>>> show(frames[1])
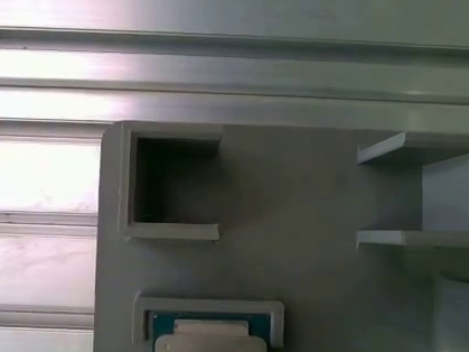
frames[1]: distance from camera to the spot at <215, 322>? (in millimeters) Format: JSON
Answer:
{"answer_mm": 169}
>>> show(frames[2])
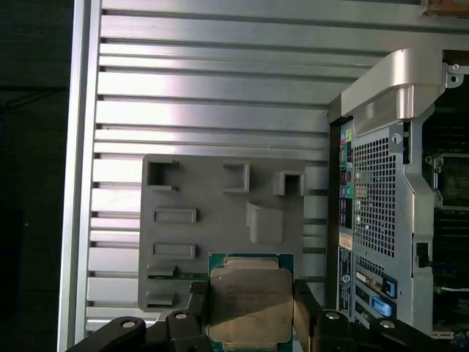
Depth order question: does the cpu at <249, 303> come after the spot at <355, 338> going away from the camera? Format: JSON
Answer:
{"answer": true}
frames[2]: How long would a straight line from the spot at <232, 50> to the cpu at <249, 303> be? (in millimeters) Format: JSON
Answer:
{"answer_mm": 352}
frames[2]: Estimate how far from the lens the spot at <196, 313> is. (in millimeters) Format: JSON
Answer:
{"answer_mm": 118}
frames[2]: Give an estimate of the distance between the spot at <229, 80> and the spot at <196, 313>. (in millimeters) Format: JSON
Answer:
{"answer_mm": 344}
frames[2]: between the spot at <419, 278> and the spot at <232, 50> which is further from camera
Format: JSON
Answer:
{"answer": "spot at <232, 50>"}
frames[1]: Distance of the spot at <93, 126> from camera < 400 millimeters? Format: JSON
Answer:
{"answer": true}
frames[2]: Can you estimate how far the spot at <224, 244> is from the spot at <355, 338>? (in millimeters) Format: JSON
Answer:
{"answer_mm": 289}
